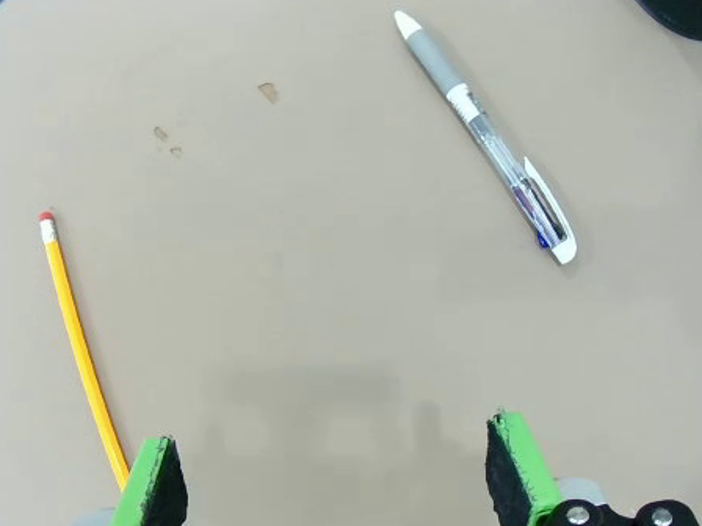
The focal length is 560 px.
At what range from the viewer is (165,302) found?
0.258m

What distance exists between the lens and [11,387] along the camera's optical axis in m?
0.259

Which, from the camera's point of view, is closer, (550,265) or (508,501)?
(508,501)

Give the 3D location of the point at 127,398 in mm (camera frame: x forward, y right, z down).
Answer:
(252, -108, 65)

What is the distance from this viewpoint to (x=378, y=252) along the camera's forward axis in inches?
9.94

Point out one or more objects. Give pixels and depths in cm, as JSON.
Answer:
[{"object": "silver-grey pen", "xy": [484, 136], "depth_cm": 25.0}, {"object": "yellow pencil", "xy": [77, 340], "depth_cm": 25.4}]

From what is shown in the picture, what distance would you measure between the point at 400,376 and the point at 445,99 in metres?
0.131

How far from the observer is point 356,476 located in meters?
0.238

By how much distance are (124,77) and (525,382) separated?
0.255 meters

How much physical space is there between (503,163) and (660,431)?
0.471ft

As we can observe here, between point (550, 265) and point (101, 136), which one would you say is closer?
point (550, 265)

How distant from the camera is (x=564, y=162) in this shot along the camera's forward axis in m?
0.251

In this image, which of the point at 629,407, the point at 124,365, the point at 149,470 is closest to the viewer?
the point at 149,470

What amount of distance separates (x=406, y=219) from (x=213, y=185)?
93 mm

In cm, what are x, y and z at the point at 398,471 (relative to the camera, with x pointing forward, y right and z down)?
(23.7, 2.2, 9.2)

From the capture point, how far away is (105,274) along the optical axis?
0.263 meters

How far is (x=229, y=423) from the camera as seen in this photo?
246 mm

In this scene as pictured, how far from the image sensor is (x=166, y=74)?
0.909 ft
